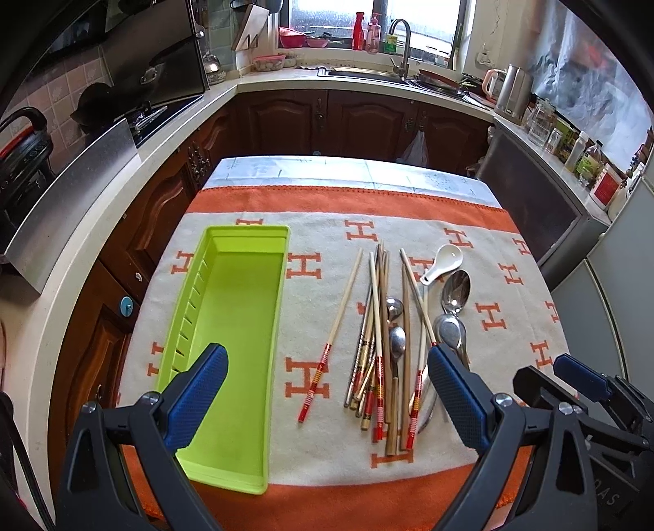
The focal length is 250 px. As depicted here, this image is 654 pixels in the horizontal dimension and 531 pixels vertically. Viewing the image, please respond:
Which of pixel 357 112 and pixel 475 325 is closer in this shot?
pixel 475 325

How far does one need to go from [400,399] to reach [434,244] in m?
0.250

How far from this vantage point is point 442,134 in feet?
2.867

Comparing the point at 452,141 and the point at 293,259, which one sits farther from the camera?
the point at 452,141

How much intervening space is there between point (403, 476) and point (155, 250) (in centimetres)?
58.4

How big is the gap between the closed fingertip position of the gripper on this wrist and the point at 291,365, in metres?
0.150

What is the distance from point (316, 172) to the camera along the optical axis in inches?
19.18

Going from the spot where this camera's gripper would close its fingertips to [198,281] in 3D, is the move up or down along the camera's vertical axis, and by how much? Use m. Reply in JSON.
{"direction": "up", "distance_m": 0.030}

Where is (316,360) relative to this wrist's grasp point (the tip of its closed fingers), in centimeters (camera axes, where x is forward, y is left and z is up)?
(13.6, 0.9, -5.6)

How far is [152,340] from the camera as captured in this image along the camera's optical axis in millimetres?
261

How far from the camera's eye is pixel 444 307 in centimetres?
30.8

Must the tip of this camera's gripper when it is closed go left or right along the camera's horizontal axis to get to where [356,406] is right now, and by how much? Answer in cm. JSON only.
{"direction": "right", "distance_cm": 3.2}

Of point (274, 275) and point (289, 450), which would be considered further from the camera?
point (274, 275)

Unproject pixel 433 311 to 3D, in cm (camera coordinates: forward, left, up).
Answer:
(30.9, -14.4, -4.6)

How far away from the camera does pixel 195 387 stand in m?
0.081

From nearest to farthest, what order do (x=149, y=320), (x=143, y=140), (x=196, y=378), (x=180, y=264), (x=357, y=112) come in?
(x=196, y=378) → (x=149, y=320) → (x=180, y=264) → (x=143, y=140) → (x=357, y=112)

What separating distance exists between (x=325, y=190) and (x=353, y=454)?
410 mm

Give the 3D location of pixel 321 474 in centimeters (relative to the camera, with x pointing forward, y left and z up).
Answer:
(19.2, 0.4, -19.5)

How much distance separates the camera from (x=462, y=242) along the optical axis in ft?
1.266

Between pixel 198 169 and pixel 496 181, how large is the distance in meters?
1.118

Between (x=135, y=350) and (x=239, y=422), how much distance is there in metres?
0.172

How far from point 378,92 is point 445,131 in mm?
344

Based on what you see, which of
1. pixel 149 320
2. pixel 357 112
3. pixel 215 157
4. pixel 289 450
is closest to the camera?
pixel 289 450

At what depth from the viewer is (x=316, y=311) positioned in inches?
11.88

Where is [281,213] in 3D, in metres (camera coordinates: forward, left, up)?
(0.400, 0.073, 0.104)

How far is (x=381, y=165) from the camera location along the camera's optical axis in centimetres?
52.3

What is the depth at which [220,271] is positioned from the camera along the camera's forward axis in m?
0.325
